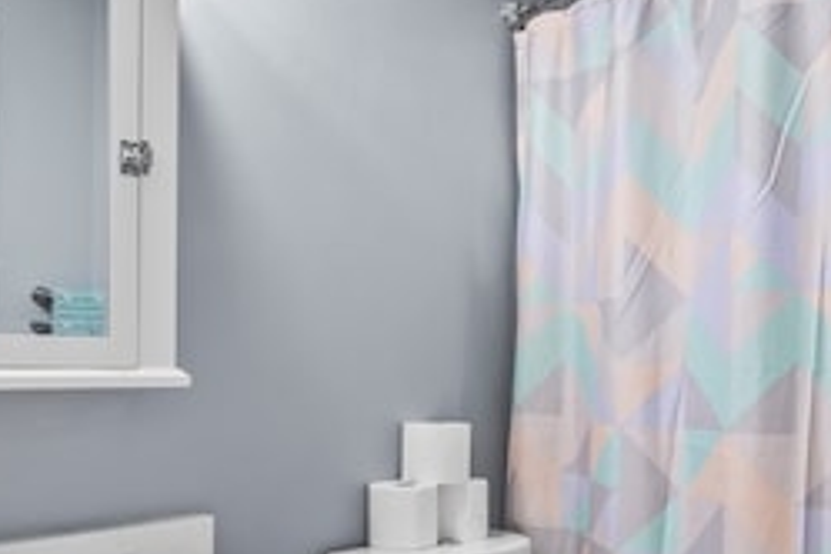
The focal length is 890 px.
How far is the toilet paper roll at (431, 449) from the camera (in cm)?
160.5
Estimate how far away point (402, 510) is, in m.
1.540
